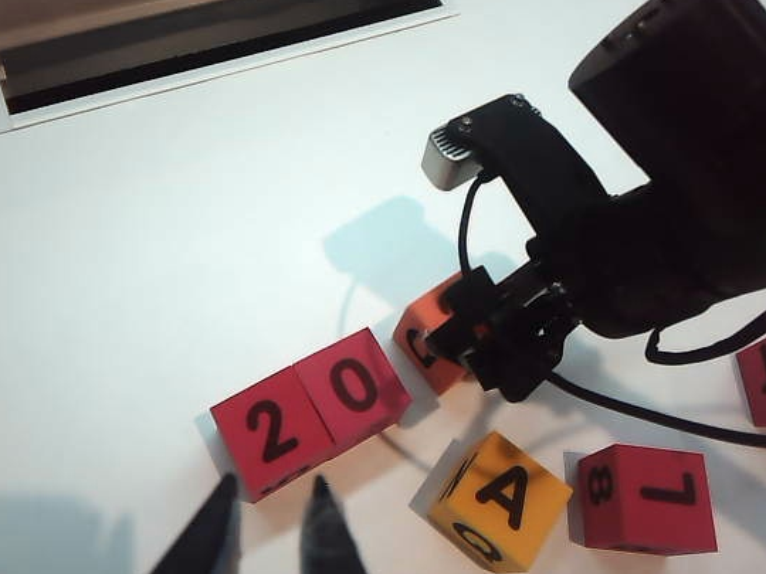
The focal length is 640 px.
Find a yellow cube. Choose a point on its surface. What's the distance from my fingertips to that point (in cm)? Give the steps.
Where the fingertips would meet: pixel (274, 500), depth ~ 9.5 cm
Yellow cube: pixel (500, 503), depth ~ 33.9 cm
Ahead = object depth - fingertip depth = 33.9 - 9.5 = 24.4 cm
Right of the fingertips ~ 9.5 cm
Down from the fingertips ~ 9.9 cm
Total distance = sqrt(ahead**2 + right**2 + down**2) = sqrt(24.4**2 + 9.5**2 + 9.9**2) = 28.0 cm
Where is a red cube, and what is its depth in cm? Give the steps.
Location: (273, 431)
Opposite edges: (248, 389), (295, 477)
Size in pixels = sqrt((295 - 248)**2 + (477 - 389)**2) = 100 px
Real size ~ 5.2 cm
Distance = focal length * real size / size in pixels = 640 * 5.2 / 100 = 33.3 cm
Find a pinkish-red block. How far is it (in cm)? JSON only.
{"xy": [644, 495], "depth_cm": 34.8}
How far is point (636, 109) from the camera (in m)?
0.220
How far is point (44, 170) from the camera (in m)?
0.470
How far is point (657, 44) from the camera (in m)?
0.204
